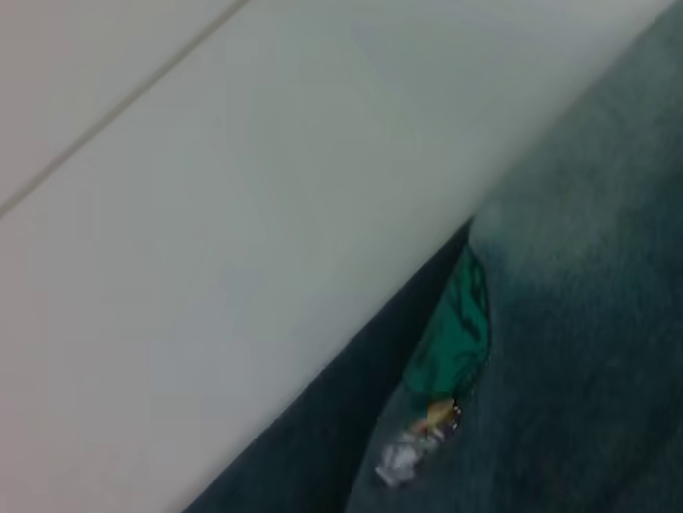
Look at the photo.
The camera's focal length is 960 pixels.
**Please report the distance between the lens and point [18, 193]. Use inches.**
13.4 in

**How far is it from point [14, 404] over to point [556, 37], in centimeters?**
21.8 cm

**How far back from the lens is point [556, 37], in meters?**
0.335 m

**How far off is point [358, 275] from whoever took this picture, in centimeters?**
30.4 cm

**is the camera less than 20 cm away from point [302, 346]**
no

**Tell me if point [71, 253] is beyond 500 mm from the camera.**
no

